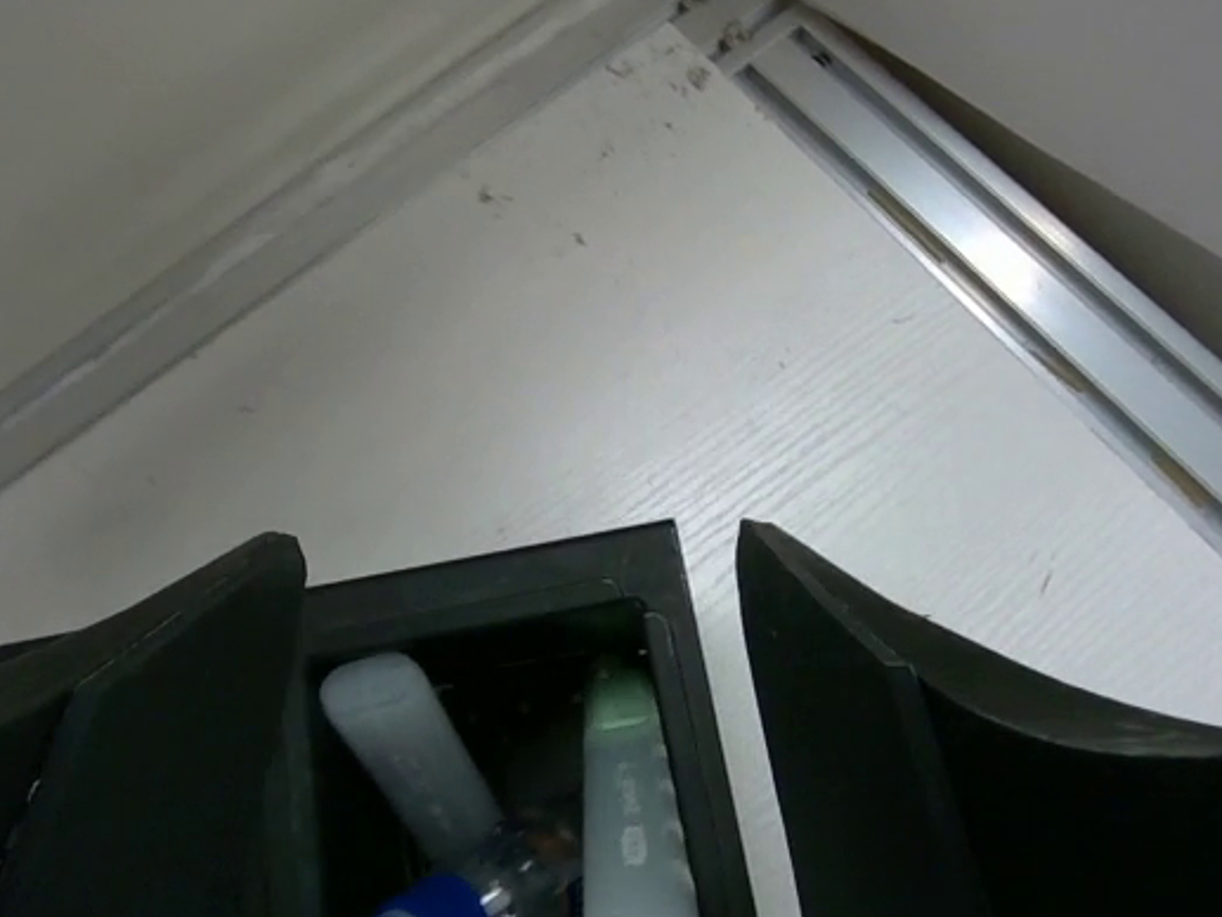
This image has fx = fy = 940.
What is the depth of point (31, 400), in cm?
40.2
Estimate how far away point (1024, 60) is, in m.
0.339
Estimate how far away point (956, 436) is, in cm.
33.1
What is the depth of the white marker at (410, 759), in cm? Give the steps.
Actual size ≈ 2.1 cm
Edge pixels: (376, 784), (455, 728)
Size in the image = √((455 - 376)² + (784 - 728)²) = 97 px
Depth = focal length × actual size / size in the image = 940 × 2.1 / 97 = 20.4 cm
